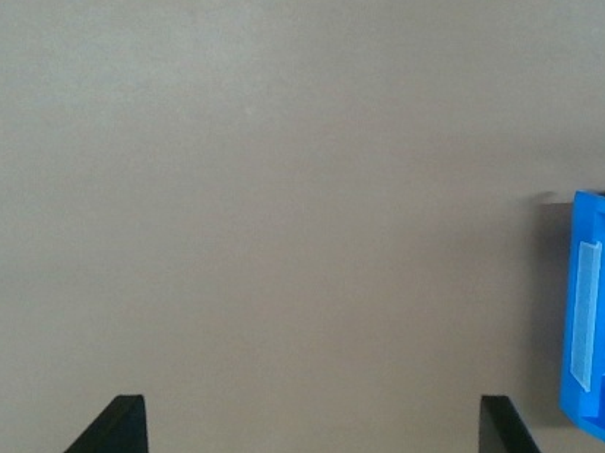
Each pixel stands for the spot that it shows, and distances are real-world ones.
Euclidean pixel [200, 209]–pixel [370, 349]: 25 centimetres.
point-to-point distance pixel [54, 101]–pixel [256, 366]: 37 centimetres.
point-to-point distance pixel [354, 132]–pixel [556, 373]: 36 centimetres.
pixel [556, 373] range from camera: 63 centimetres.
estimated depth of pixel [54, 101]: 63 centimetres.
